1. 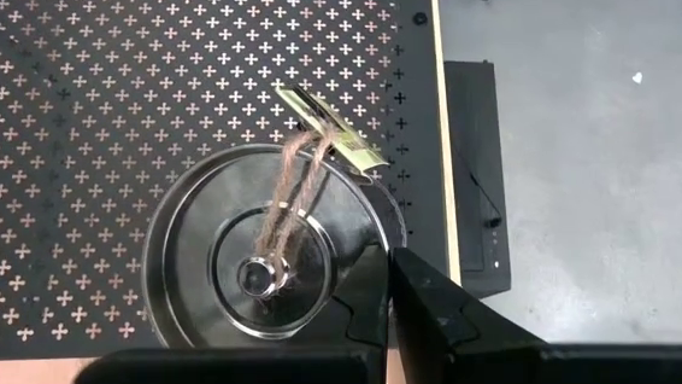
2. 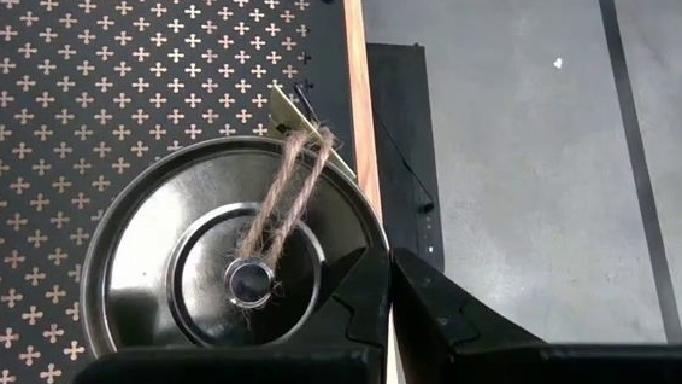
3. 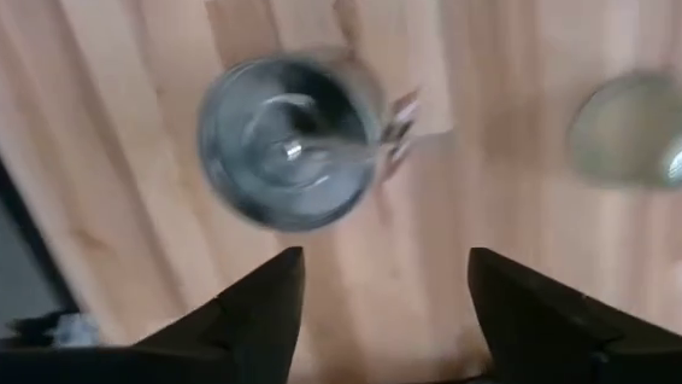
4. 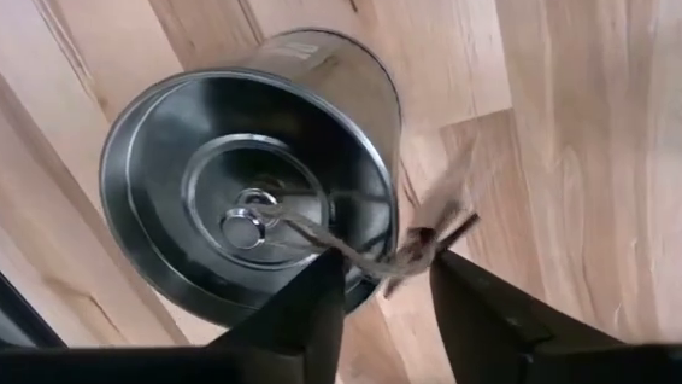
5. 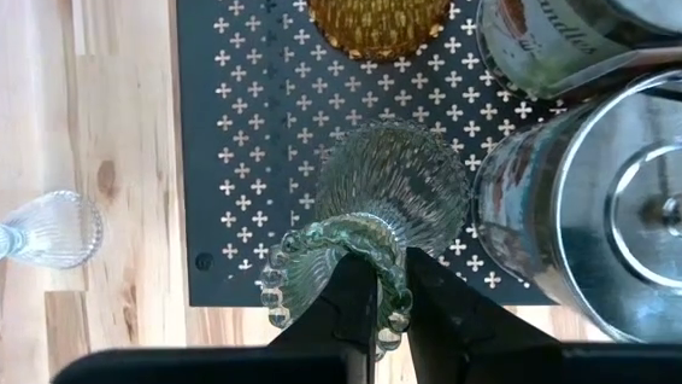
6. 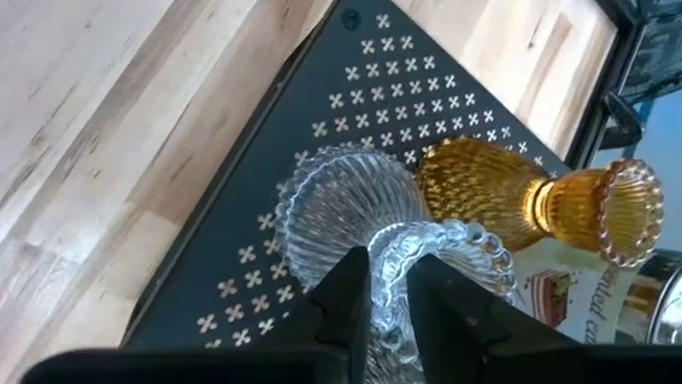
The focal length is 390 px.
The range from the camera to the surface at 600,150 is 45.0 centimeters.
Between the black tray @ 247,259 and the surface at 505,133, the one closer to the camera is the black tray @ 247,259.
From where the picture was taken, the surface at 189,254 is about 15.9 centimeters away.
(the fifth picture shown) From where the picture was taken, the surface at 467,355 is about 5.6 centimeters away.
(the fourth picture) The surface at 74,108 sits 17.7 centimeters from the camera.
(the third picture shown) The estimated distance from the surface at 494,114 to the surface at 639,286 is 15.7 centimeters.
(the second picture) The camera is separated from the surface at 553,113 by 134.4 centimeters.
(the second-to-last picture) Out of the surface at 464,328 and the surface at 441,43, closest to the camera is the surface at 464,328.
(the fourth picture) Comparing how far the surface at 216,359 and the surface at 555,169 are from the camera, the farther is the surface at 555,169.
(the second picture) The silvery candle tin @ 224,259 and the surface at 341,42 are 26.9 centimeters apart.
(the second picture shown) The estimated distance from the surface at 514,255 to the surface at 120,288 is 129.0 centimeters.
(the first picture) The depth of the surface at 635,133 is 128.6 centimeters.
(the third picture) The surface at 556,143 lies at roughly 22.8 centimeters from the camera.
